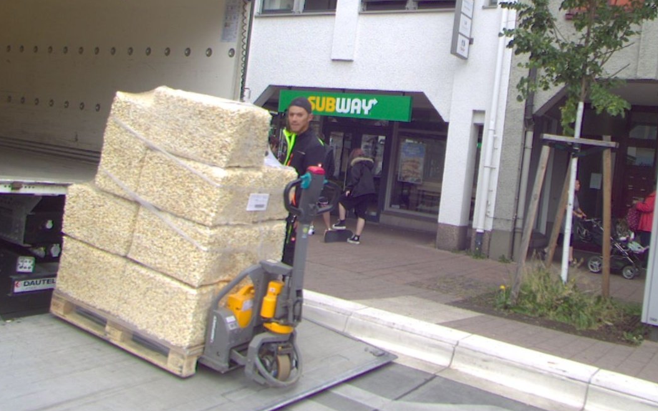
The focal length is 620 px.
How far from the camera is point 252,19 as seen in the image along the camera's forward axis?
221 inches

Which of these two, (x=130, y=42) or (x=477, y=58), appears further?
(x=477, y=58)

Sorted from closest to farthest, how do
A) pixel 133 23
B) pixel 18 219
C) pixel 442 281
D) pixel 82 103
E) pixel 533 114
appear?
1. pixel 18 219
2. pixel 133 23
3. pixel 82 103
4. pixel 442 281
5. pixel 533 114

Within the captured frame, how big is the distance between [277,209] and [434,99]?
7.42 m

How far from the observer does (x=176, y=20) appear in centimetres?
617

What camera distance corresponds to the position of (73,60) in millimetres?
7240

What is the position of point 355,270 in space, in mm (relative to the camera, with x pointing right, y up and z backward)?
(361, -798, -7864)

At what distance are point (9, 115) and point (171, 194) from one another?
537cm

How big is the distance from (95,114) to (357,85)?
600 cm

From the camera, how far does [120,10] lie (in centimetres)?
670

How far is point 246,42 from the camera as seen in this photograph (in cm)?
559

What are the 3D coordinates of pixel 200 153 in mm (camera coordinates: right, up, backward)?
(-725, 286, -3603)

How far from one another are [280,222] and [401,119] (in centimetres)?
748

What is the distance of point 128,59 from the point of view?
662cm

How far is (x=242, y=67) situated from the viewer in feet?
18.3

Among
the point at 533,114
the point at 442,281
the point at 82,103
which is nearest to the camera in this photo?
the point at 82,103

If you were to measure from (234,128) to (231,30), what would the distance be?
2.49 meters

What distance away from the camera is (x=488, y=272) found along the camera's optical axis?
895 cm

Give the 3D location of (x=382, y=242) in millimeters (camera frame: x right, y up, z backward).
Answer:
(978, -648, -11083)

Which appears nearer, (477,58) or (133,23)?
(133,23)

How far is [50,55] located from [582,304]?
21.7 ft

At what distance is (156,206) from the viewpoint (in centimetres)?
373

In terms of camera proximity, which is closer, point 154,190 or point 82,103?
point 154,190
